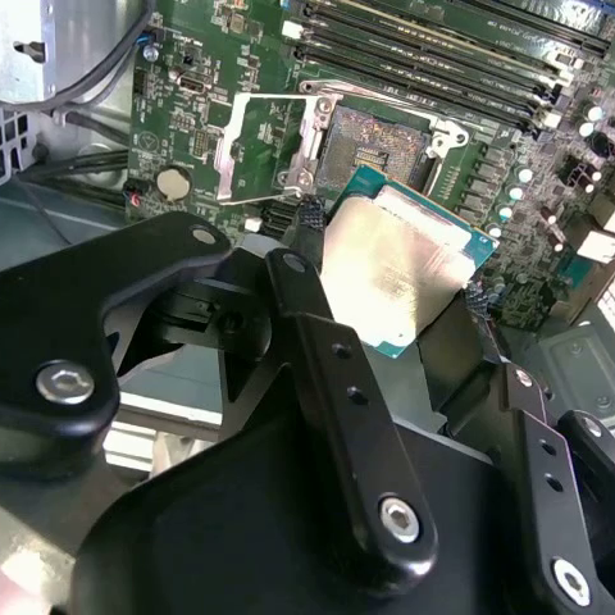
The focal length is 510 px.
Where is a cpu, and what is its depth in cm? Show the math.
Pixel: (399, 263)
Edge pixels: (326, 229), (449, 302)
Apparent size = sqrt((449 - 326)^2 + (302 - 229)^2) = 143 px
Real size: about 4.2 cm
Distance from the camera = focal length * real size / apparent size = 510 * 4.2 / 143 = 15.0 cm
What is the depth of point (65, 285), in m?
0.08
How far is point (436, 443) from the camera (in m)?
0.09
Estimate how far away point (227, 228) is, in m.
0.34
